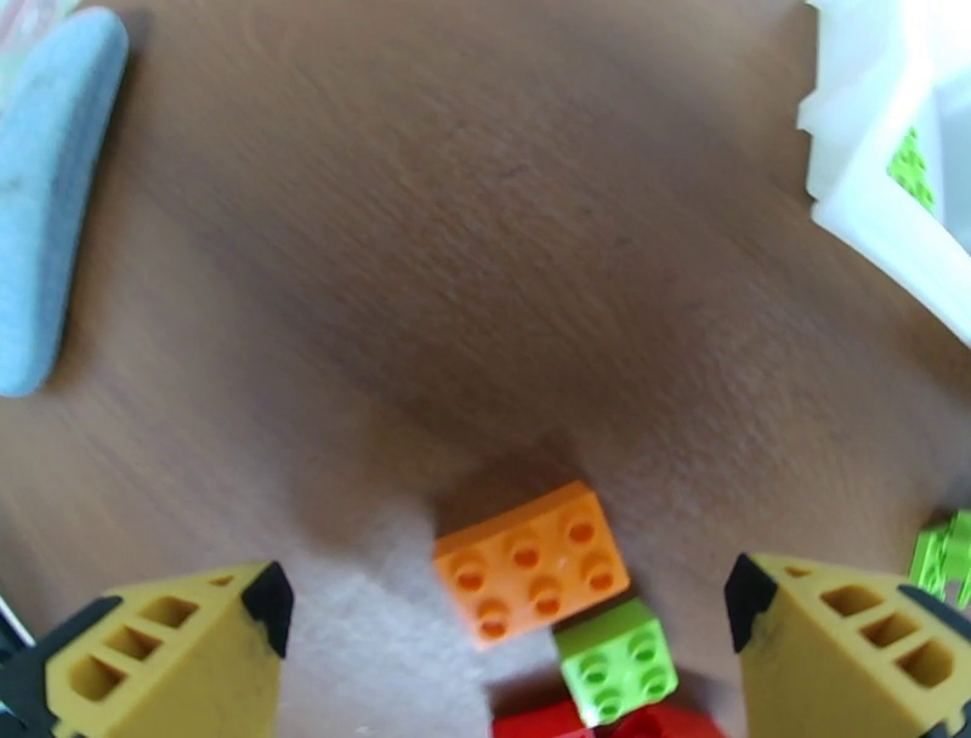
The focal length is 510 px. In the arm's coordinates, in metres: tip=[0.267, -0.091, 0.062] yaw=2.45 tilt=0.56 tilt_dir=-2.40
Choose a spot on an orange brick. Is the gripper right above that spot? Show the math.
Orange brick: pixel (531, 561)
Where the gripper would land: (491, 550)
Error right in the picture ≈ 0.010 m
Error up in the picture ≈ -0.003 m
Picture right, in the arm's axes = (cos(yaw), sin(yaw)) = (cos(2.45), sin(2.45)) = (-0.770, 0.638)
Picture up, in the arm's axes = (-sin(yaw), cos(yaw)) = (-0.638, -0.770)
Move = error right · picture right + error up · picture up = 0.010 · (-0.770, 0.638) + (-0.003) · (-0.638, -0.770) = (-0.006, 0.009) m
Target = tip + move = (0.267, -0.091) + (-0.006, 0.009) = (0.261, -0.082) m
Length of the move = √((-0.006)² + 0.009²) = 0.011 m
Lined up (within 0.02 m)? 0.011 < 0.02, so yes
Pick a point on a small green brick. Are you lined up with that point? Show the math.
Small green brick: pixel (615, 662)
Where the gripper would land: (491, 550)
Error right in the picture ≈ 0.037 m
Error up in the picture ≈ -0.040 m
Picture right, in the arm's axes = (cos(yaw), sin(yaw)) = (cos(2.45), sin(2.45)) = (-0.770, 0.638)
Picture up, in the arm's axes = (-sin(yaw), cos(yaw)) = (-0.638, -0.770)
Move = error right · picture right + error up · picture up = 0.037 · (-0.770, 0.638) + (-0.040) · (-0.638, -0.770) = (-0.003, 0.054) m
Target = tip + move = (0.267, -0.091) + (-0.003, 0.054) = (0.264, -0.037) m
Length of the move = √((-0.003)² + 0.054²) = 0.054 m
Lined up (within 0.02 m)? 0.054 ≥ 0.02, so no
